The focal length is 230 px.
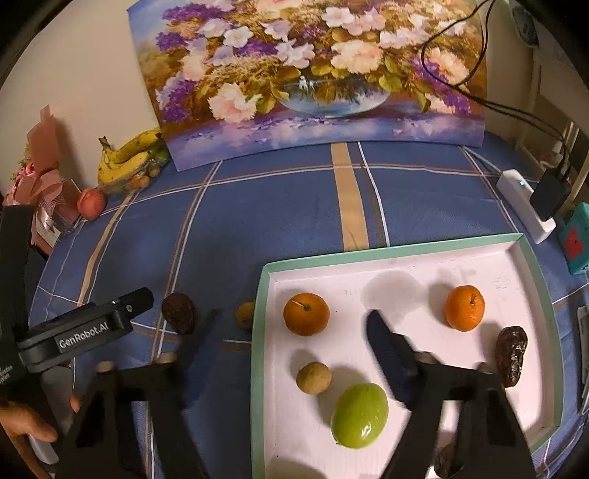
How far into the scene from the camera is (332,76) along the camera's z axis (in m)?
0.25

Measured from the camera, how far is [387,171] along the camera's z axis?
26.8 cm

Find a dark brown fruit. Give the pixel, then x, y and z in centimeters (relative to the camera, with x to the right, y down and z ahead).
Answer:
(178, 313), at (-10.9, 5.7, 19.0)

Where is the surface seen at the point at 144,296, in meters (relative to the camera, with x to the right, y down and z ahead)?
(-0.113, 0.033, 0.142)

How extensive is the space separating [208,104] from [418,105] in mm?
333

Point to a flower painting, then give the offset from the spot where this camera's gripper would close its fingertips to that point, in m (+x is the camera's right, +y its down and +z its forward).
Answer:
[313,74], offset (0.028, -0.294, 0.121)

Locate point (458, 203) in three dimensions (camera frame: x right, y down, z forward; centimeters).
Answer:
(20.5, -6.1, 22.2)

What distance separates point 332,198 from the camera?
254 mm

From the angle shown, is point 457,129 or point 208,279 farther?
point 457,129

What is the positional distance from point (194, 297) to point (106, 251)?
0.24 meters

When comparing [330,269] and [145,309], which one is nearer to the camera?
[145,309]

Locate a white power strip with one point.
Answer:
(524,203)

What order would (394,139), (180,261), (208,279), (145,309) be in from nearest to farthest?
(145,309) → (208,279) → (180,261) → (394,139)

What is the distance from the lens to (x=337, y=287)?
7.79 inches

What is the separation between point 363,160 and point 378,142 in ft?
0.22

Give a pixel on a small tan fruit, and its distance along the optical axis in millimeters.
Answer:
(313, 376), 142 millimeters

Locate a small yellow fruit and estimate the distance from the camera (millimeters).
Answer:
(245,313), 183 millimeters

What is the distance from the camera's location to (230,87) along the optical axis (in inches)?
10.58

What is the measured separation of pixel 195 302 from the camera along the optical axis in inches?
8.62

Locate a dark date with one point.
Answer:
(510, 355)

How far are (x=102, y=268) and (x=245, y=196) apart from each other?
279 mm

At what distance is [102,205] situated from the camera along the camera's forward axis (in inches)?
15.19

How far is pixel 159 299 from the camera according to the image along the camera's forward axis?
0.751 feet
